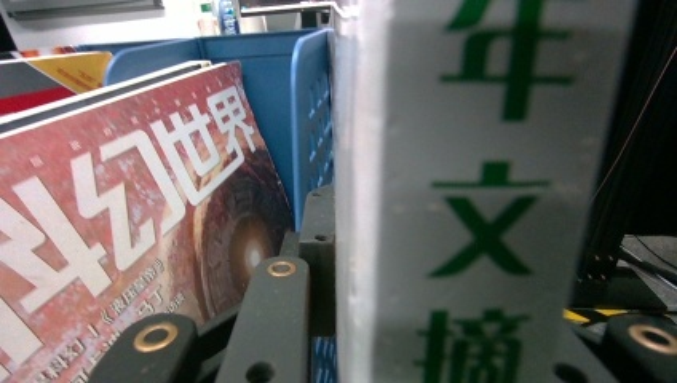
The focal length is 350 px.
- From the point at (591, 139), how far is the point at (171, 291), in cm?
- About 14.5 cm apart.
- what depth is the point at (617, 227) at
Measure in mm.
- Looks like 1059 mm.
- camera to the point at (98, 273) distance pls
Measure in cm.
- Close to 11.0 cm.
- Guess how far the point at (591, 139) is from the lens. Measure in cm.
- Estimated at 3.5 cm.
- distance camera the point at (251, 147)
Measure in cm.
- It's 21.4 cm away.
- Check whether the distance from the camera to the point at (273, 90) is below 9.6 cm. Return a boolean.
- false
